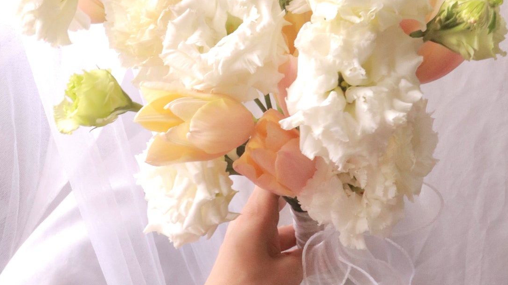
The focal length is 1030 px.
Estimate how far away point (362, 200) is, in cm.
63.7
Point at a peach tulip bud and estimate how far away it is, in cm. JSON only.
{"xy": [191, 124], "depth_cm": 60.4}
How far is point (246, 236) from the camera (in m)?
0.78
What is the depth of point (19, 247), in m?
0.81
